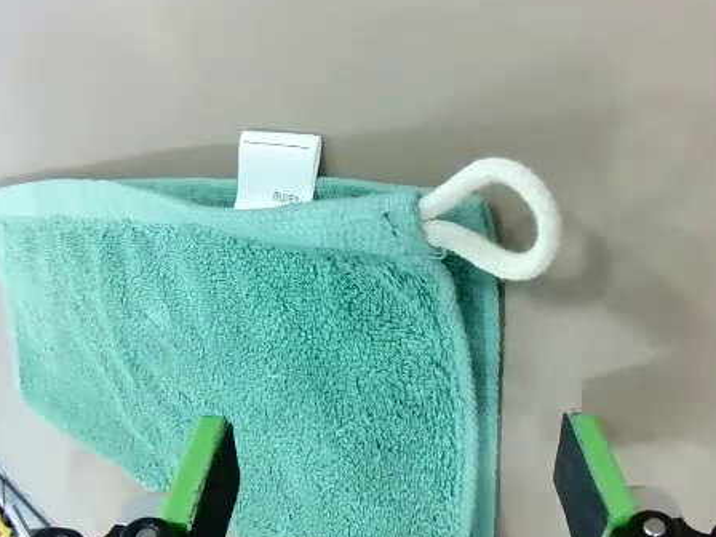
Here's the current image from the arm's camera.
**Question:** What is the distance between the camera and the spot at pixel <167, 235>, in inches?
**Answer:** ~8.4 inches

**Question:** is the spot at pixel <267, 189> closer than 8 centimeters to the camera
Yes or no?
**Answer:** No

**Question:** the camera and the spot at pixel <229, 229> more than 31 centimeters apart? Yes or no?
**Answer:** No

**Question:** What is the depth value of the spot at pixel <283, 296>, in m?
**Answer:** ~0.184 meters

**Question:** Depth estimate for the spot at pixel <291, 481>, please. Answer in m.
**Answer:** ~0.218 meters

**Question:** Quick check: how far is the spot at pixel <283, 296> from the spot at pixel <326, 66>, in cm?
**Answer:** ~7.3 centimeters

